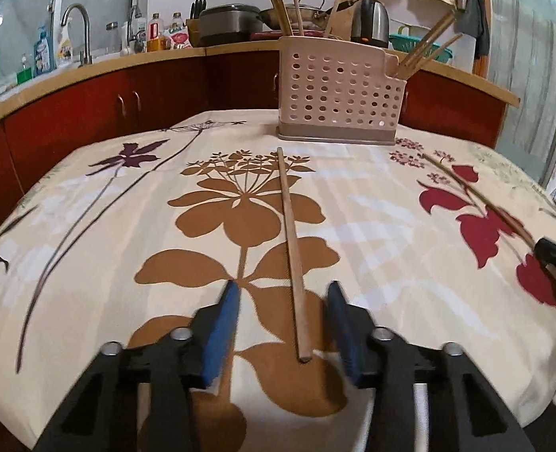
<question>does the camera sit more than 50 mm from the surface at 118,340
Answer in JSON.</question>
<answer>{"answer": true}</answer>
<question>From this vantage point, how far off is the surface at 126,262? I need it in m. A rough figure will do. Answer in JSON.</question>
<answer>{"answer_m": 0.14}</answer>
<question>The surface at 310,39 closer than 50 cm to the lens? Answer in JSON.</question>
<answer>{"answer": true}</answer>
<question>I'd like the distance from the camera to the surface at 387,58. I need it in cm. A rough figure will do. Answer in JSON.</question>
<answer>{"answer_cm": 29}</answer>
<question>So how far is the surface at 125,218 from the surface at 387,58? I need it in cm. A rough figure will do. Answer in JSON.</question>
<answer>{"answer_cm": 42}</answer>
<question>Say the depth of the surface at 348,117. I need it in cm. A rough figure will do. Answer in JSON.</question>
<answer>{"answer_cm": 31}</answer>
